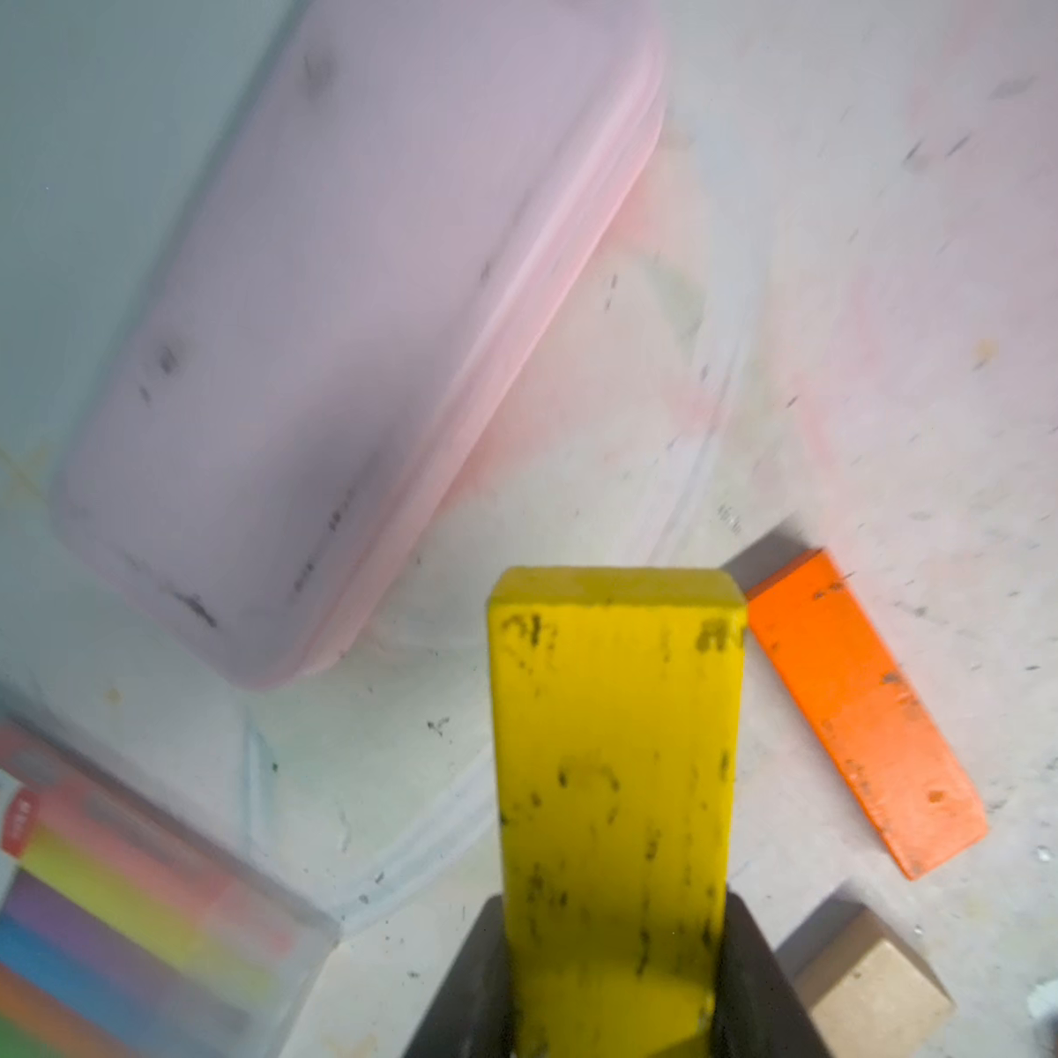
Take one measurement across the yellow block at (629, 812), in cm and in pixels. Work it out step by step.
Actual size ≈ 2.9 cm
Edges: (498, 812), (732, 812)
Size in pixels = 732 - 498 = 234 px
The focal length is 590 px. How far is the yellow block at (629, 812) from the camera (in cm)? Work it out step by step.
Depth = focal length × actual size / size in pixels = 590 × 2.9 / 234 = 7.3 cm
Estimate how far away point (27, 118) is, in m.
0.181
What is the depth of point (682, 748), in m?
0.071
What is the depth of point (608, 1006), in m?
0.079
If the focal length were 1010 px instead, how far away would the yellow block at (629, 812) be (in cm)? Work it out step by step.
Depth = focal length × actual size / size in pixels = 1010 × 2.9 / 234 = 12.5 cm
